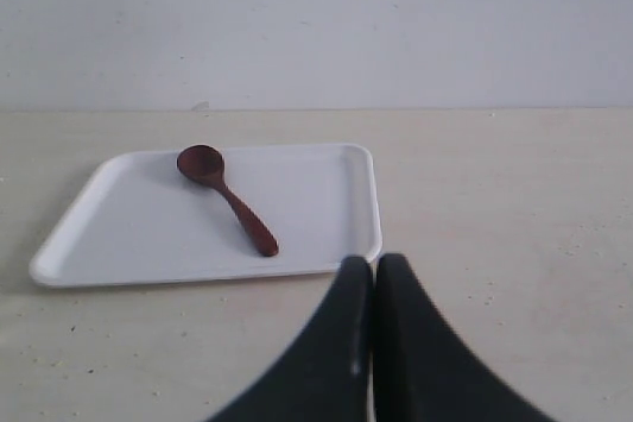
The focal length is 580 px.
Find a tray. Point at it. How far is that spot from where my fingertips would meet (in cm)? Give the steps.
Where the fingertips would meet: at (375, 296), depth ≈ 12.0 cm
Tray: at (140, 225), depth ≈ 49.3 cm
Forward = object depth − fingertip depth = 49.3 − 12.0 = 37.3 cm
Right of the fingertips ≈ -19.8 cm
Down from the fingertips ≈ 3.8 cm
Total distance = √(forward² + right² + down²) = √(37.3² + (-19.8)² + 3.8²) = 42.4 cm
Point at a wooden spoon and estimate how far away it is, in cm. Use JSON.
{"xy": [198, 162], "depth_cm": 56.7}
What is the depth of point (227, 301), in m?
0.41
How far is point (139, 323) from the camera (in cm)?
39.7
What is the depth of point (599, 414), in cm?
33.1
